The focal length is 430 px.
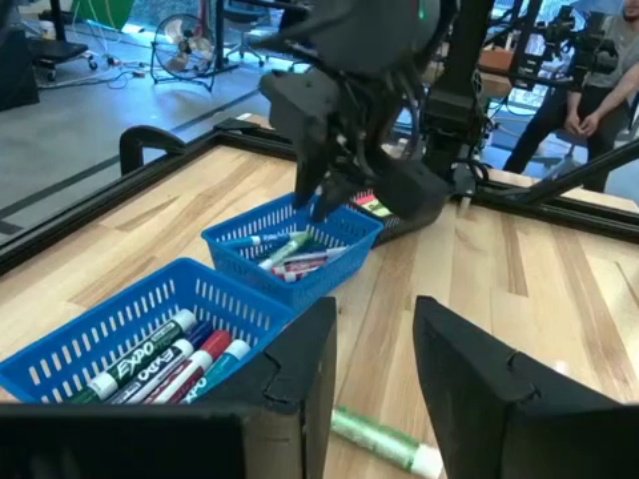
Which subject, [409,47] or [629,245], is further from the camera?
[629,245]

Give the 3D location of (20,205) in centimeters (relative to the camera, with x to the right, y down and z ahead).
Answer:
(-140.5, -16.0, 207.7)

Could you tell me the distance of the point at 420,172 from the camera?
0.330 meters

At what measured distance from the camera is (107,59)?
422.8 centimetres

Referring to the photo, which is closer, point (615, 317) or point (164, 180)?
point (615, 317)

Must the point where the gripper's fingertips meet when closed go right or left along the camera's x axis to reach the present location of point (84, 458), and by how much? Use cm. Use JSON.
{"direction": "left", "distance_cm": 3.5}

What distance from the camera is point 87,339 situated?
0.980 feet

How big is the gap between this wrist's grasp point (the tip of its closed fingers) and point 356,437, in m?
0.225

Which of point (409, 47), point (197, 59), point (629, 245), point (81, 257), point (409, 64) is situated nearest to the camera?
point (409, 47)

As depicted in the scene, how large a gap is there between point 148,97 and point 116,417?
4125mm

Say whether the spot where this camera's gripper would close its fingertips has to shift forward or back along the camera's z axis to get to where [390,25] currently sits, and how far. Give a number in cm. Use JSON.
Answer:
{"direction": "forward", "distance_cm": 13.1}

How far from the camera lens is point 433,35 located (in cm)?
29.8

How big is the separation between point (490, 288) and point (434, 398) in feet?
1.386

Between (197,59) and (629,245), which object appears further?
(197,59)

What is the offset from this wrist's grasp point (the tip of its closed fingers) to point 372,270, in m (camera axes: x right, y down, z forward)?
(0.044, 0.015, 0.368)

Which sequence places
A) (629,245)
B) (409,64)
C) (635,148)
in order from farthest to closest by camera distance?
(629,245), (635,148), (409,64)

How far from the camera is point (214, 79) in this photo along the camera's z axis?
14.640ft

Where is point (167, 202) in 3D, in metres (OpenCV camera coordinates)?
(-0.192, -0.046, 0.554)

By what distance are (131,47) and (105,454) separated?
5475mm

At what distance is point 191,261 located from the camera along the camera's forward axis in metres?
0.357

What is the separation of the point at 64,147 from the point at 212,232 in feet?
9.098

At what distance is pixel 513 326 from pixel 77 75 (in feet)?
14.622

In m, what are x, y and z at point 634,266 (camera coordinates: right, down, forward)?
(0.418, 0.036, 0.550)

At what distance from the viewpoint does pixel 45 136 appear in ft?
9.179

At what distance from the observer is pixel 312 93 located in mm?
311

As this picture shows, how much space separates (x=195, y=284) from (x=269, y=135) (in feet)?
1.528

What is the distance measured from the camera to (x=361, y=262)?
460 mm
